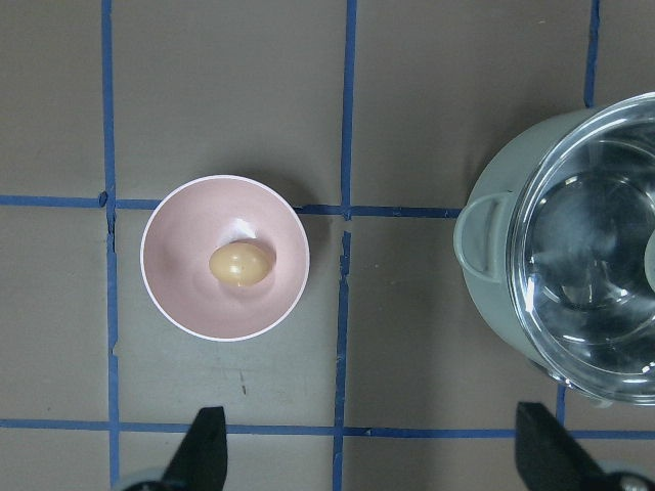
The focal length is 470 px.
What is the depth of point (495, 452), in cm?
51.6
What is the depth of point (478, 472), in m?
0.518
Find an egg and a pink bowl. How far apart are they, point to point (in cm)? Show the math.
Egg: pixel (239, 263), depth ≈ 44.8 cm
Pink bowl: pixel (212, 212), depth ≈ 47.0 cm
Offset in the image plane ≈ 5.9 cm
Depth offset = 47.0 - 44.8 = 2.2 cm
Straight-line distance = sqrt(offset in the image plane^2 + depth offset^2) = sqrt(5.9^2 + 2.2^2) = 6.3 cm
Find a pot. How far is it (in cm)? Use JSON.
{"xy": [556, 225], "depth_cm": 44.8}
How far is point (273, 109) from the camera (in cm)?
47.5
